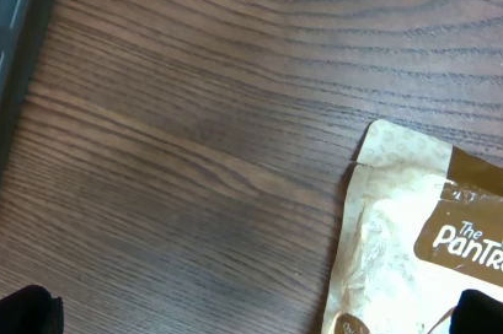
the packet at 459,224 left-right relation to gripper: right
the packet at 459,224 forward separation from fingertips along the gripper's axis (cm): 9.7
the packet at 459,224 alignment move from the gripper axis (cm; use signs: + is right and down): 10.8, 4.0
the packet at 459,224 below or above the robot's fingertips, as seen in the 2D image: above
